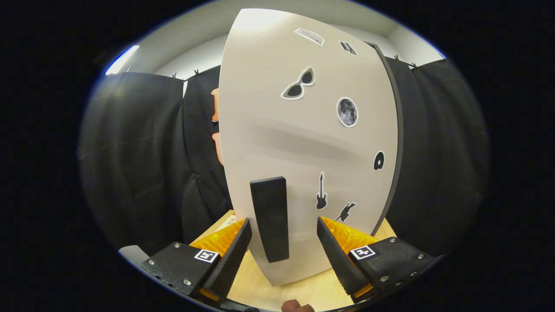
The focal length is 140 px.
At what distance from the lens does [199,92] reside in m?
0.846

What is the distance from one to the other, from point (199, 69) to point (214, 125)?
0.698 metres

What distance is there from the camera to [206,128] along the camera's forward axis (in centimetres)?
88.3

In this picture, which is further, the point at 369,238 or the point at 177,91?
the point at 177,91

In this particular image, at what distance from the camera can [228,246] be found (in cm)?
8.6

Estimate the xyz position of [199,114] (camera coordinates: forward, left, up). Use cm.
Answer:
(86.8, 60.7, 39.9)

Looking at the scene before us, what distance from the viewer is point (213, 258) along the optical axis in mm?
60

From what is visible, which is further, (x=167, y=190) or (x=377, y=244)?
(x=167, y=190)

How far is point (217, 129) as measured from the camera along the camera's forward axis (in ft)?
2.819

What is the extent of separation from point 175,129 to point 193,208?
71.8 centimetres

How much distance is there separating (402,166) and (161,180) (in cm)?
162.8

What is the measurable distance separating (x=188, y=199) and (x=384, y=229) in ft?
4.307

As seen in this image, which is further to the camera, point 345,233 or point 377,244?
point 345,233

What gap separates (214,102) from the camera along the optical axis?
829mm

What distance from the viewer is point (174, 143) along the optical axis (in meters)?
0.846

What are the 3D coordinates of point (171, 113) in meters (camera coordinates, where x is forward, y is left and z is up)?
(0.782, 0.849, 0.426)

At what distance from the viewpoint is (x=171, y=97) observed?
2.473ft

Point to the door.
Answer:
(303, 143)

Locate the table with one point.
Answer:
[269, 286]
